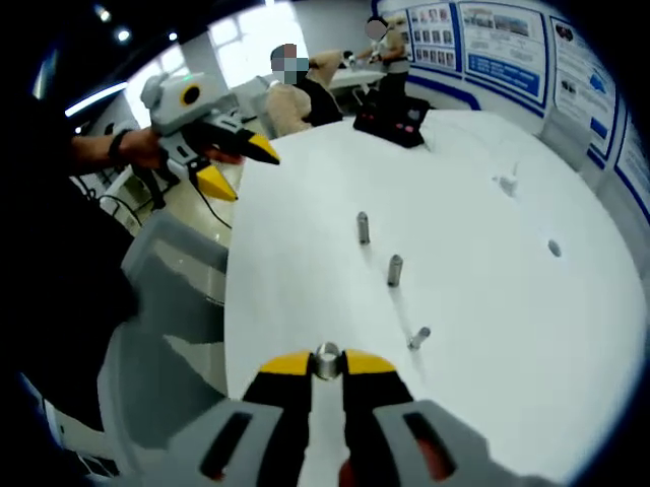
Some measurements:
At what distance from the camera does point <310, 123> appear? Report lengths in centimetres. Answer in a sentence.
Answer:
Looking through the camera, point <310, 123> is about 86.2 centimetres away.
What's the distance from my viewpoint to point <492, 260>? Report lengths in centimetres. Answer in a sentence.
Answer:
Looking through the camera, point <492, 260> is about 25.6 centimetres away.
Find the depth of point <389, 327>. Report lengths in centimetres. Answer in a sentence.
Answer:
From the viewpoint of this photo, point <389, 327> is 23.9 centimetres away.
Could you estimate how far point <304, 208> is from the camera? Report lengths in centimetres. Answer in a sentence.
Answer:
The distance between the lens and point <304, 208> is 39.5 centimetres.
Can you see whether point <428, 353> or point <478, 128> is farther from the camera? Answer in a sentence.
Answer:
Of the two, point <428, 353> and point <478, 128>, the farther is point <478, 128>.
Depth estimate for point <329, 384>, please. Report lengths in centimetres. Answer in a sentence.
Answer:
Along the camera's viewing axis, point <329, 384> is 21.1 centimetres out.
